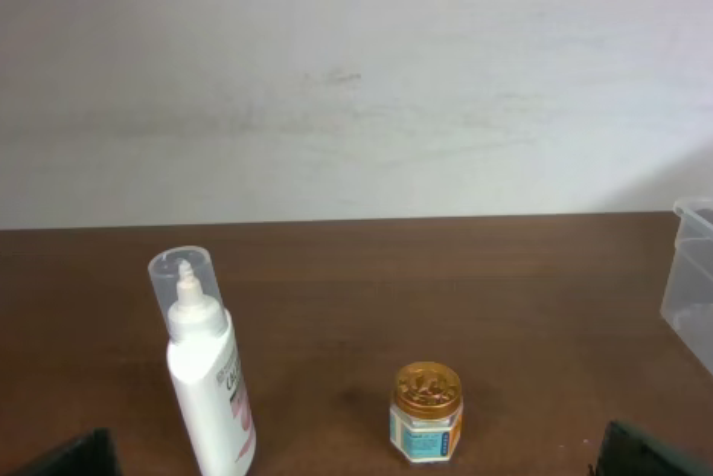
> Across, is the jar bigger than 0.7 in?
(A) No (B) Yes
(B)
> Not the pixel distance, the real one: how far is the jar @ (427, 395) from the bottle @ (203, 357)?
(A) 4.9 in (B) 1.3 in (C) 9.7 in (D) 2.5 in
(A)
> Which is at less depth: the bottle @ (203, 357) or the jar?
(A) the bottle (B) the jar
(A)
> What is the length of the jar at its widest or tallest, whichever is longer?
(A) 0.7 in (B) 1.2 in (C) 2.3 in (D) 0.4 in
(C)
